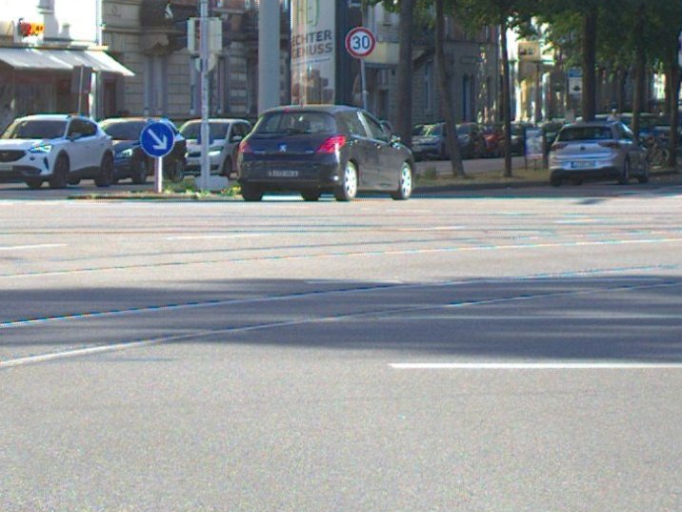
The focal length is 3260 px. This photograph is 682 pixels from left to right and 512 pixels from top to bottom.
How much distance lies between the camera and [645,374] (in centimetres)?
1683

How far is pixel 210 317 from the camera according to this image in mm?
20249

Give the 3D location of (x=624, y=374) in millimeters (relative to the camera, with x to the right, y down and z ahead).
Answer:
(1452, 601, 16820)

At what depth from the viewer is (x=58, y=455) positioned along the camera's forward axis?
42.3 feet

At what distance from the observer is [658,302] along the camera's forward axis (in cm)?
2177

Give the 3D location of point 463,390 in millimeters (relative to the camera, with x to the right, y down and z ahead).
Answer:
(593, 646, 15898)

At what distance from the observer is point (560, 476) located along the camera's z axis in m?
12.5

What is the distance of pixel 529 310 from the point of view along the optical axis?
68.7 ft

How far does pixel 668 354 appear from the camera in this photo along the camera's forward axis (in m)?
18.1

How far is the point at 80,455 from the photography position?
12.9m

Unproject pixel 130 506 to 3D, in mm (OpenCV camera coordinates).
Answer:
(-727, 860, 11315)

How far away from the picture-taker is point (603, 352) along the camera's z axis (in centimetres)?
1817
